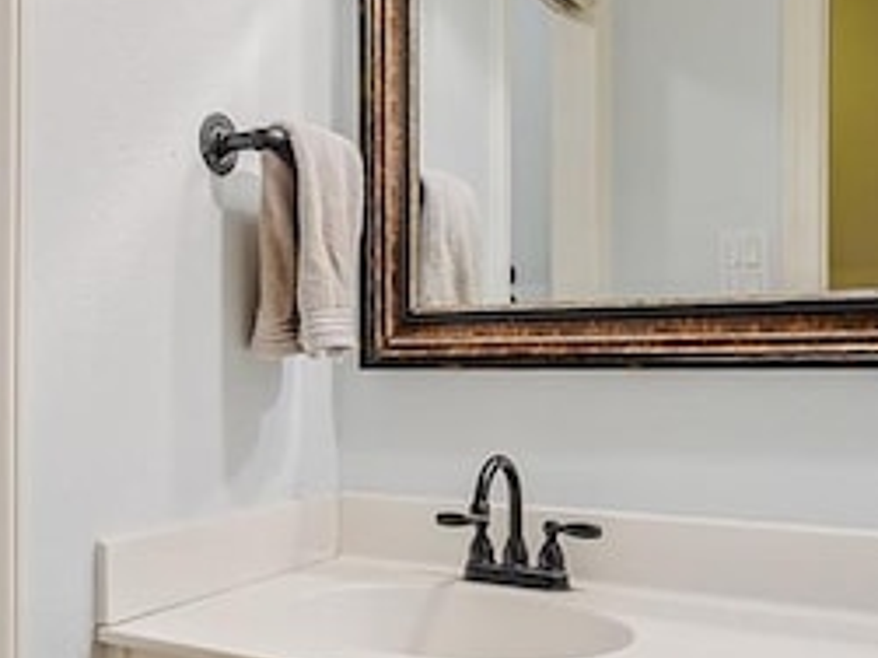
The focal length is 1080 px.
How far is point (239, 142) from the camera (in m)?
1.47
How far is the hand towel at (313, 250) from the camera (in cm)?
147.6
